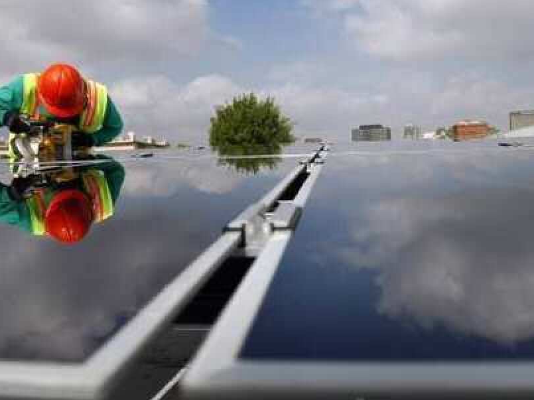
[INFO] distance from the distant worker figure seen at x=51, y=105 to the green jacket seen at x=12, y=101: 0.6 feet.
